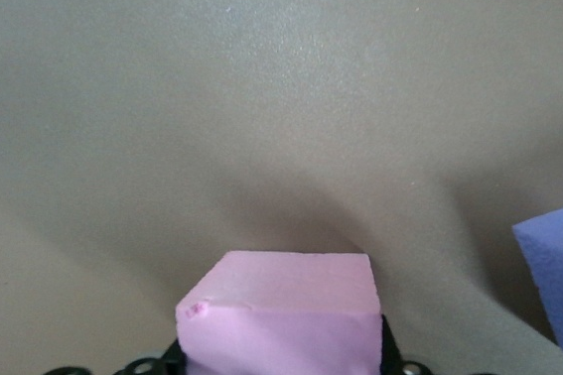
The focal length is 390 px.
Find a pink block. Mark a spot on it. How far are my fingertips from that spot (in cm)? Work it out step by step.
Where the fingertips would meet: at (290, 343), depth ≈ 16.4 cm
Pink block: at (279, 329), depth ≈ 11.7 cm
Forward = object depth - fingertip depth = 11.7 - 16.4 = -4.7 cm
Right of the fingertips ≈ 0.0 cm
Down from the fingertips ≈ -2.2 cm
Total distance = sqrt(forward^2 + right^2 + down^2) = sqrt((-4.7)^2 + 0.0^2 + (-2.2)^2) = 5.2 cm
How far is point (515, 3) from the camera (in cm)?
15.0
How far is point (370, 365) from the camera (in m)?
0.116
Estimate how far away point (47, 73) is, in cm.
17.5
